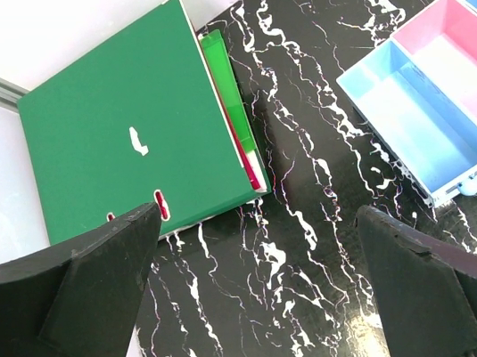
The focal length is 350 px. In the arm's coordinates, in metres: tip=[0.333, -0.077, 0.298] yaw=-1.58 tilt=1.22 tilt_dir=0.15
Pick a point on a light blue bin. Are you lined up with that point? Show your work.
Light blue bin: pixel (442, 150)
Going straight down, the gripper lands at: (361, 257)
Gap right in the picture ~ 0.100 m
Gap up in the picture ~ 0.114 m
Picture right, in the arm's axes = (cos(yaw), sin(yaw)) = (cos(-1.58), sin(-1.58)) = (-0.009, -1.000)
Picture up, in the arm's axes = (-sin(yaw), cos(yaw)) = (1.000, -0.009)
Move = gap right * picture right + gap up * picture up = 0.100 * (-0.009, -1.000) + 0.114 * (1.000, -0.009) = (0.113, -0.101) m
Goal = tip + move = (0.333, -0.077) + (0.113, -0.101) = (0.446, -0.178) m
Distance to move = sqrt(0.113**2 + (-0.101)**2) = 0.152 m
Lined up (within 0.02 m)? 0.152 >= 0.02, so no
